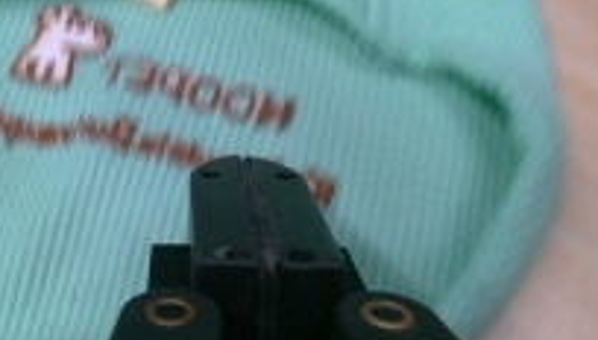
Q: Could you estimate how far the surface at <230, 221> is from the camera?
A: about 3.2 inches
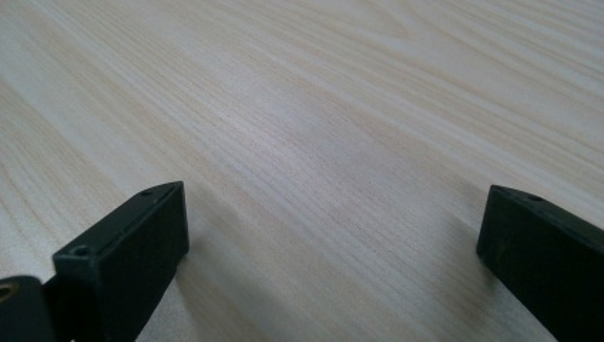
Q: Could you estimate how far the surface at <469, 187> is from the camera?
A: about 4.3 inches
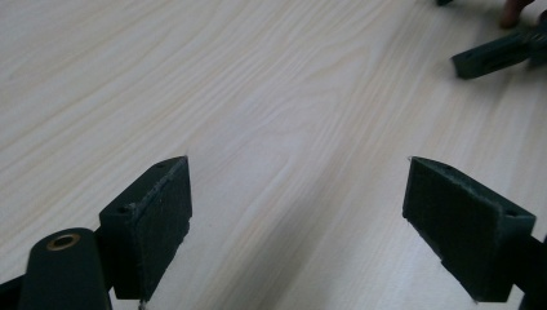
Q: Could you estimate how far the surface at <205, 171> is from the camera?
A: about 6.7 inches
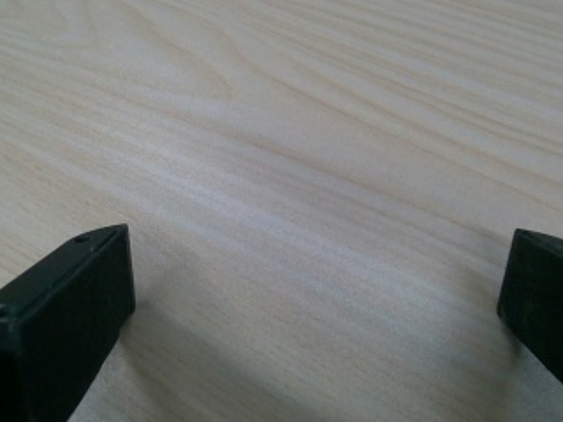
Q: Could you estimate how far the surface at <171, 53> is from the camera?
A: about 5.5 inches
